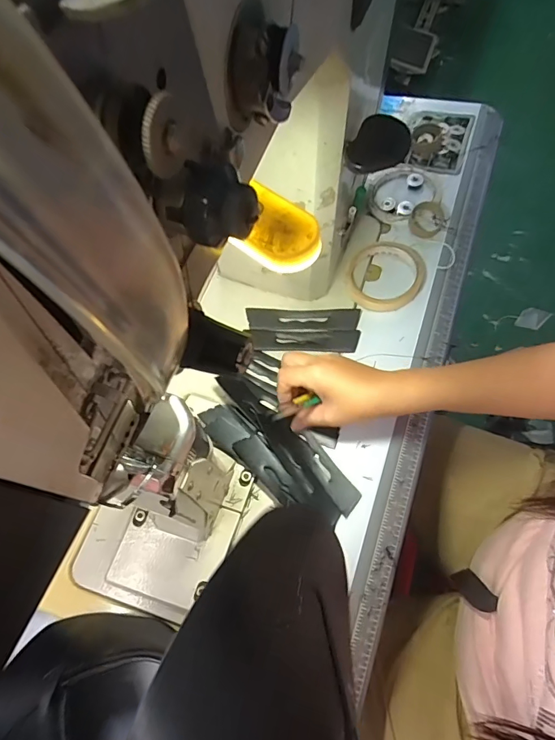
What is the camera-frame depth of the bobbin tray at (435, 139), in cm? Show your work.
Edge pixels: (409, 125), (470, 125)
Real size across the line of sight: about 8.2 cm
Size in the image = 470 - 409 = 61 px
Focal length: about 440 px
Distance = focal length * real size / size in the image = 440 * 8.2 / 61 = 59.1 cm
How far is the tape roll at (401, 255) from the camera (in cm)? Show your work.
Edge pixels: (346, 274), (426, 274)
Real size across the line of sight: about 9.5 cm
Size in the image = 426 - 346 = 80 px
Distance = focal length * real size / size in the image = 440 * 9.5 / 80 = 52.2 cm
